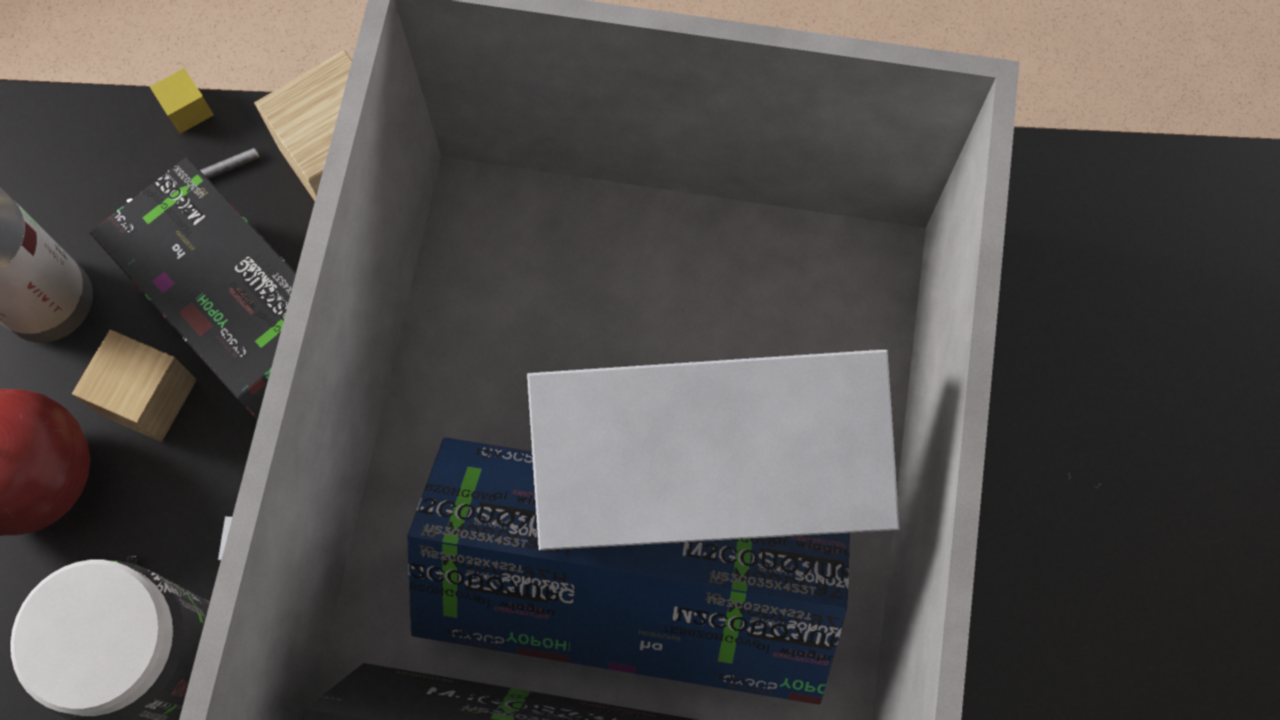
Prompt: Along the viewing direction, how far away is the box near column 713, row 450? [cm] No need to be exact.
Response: 59 centimetres

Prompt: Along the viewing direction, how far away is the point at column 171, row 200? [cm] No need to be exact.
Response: 71 centimetres

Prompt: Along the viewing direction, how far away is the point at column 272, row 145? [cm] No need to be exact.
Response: 81 centimetres

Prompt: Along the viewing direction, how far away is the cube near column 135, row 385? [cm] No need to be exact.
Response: 72 centimetres

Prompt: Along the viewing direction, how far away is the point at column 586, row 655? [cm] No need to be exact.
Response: 67 centimetres

